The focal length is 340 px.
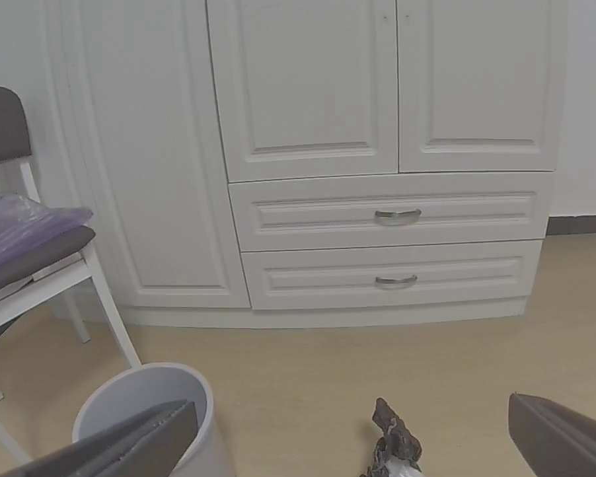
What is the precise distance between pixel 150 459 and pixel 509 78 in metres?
0.834

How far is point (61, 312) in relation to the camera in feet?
3.656

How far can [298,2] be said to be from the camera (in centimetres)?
61.8

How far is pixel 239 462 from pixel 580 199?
161.5 cm

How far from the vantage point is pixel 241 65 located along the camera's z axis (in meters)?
0.690

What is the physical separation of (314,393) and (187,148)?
2.114 ft

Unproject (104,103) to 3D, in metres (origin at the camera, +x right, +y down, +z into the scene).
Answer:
(-0.483, -0.325, 0.760)

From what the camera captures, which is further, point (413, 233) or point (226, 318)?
point (226, 318)

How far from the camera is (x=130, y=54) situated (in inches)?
27.68

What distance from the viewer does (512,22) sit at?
1.842ft

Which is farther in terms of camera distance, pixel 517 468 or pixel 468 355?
pixel 468 355

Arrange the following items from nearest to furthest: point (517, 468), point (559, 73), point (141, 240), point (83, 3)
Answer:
point (517, 468), point (559, 73), point (83, 3), point (141, 240)

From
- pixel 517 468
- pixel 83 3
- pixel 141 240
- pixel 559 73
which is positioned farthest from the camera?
pixel 141 240

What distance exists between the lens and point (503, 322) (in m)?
0.873

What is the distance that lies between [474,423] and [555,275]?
0.742 metres

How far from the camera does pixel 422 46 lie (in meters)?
0.621

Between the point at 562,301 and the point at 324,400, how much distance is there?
814 mm

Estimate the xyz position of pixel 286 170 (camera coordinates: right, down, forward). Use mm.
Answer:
(-27, -154, 777)

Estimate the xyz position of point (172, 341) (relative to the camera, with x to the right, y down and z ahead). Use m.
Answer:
(-0.383, 0.307, 0.995)

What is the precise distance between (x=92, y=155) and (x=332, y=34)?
667 mm

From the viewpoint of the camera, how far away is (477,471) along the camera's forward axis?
51.3cm

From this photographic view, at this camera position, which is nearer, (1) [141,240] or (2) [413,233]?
(2) [413,233]

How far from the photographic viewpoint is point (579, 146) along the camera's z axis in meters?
1.115
